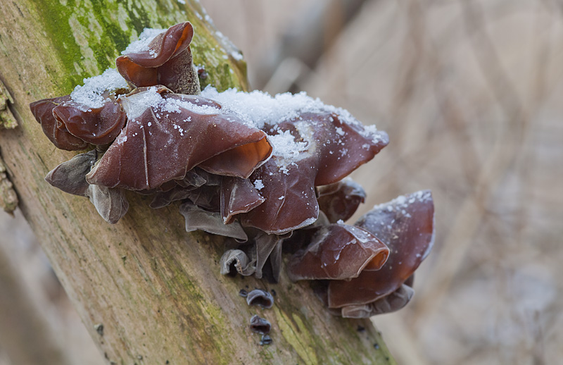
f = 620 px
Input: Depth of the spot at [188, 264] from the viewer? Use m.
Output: 0.20
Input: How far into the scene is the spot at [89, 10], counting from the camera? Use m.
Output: 0.20
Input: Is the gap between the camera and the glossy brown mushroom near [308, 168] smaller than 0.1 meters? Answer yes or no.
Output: No.
